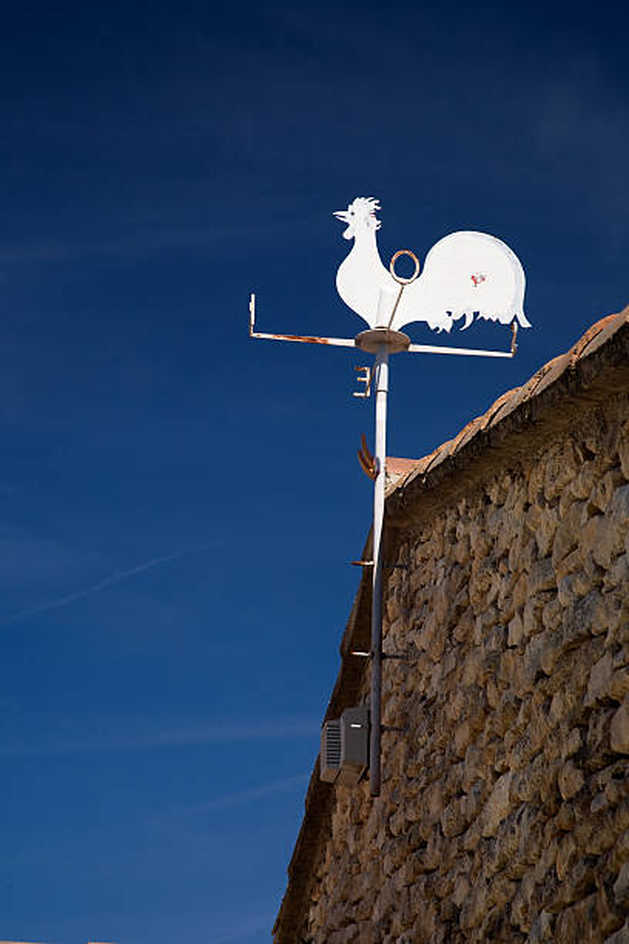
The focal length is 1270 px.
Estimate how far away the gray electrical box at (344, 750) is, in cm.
587.5
